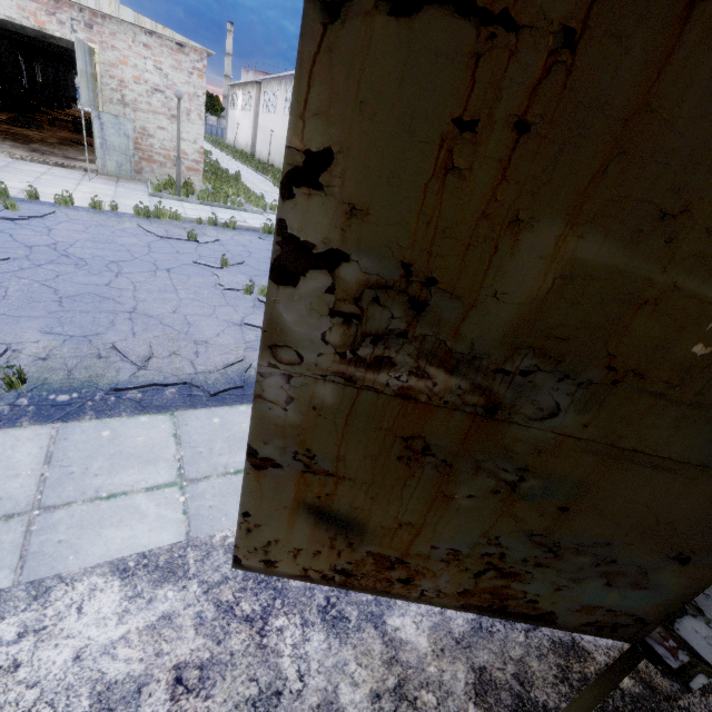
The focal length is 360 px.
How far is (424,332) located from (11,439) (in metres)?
3.80

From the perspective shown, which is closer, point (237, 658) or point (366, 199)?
point (366, 199)

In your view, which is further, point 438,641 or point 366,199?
point 438,641

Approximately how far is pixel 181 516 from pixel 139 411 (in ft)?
4.71

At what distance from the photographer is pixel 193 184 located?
15.2m

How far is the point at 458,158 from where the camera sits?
1.14 meters

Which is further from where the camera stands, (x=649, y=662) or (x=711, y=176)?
(x=649, y=662)

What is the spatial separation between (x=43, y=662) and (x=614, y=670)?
3.36 meters

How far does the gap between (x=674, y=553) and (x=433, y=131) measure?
253 cm

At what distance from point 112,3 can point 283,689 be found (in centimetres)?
1828

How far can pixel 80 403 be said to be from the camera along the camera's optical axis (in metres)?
3.67

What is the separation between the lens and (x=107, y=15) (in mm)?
11961

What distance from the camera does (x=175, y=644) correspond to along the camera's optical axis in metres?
2.07

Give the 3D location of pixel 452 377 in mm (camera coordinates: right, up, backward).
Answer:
(412, -93, -1522)

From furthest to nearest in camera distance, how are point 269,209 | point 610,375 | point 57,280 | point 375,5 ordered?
1. point 269,209
2. point 57,280
3. point 610,375
4. point 375,5

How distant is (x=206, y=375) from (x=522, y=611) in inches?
158

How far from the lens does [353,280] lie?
1345mm

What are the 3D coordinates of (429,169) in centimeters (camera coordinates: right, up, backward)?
(24, 61, -116)

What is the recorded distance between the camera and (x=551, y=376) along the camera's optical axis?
150cm

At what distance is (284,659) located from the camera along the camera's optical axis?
6.82ft

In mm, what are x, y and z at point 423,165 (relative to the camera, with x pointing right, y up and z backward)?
(218, 619, -1154)

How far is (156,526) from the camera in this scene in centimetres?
278

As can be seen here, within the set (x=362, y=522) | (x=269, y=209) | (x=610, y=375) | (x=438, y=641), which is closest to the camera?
(x=610, y=375)
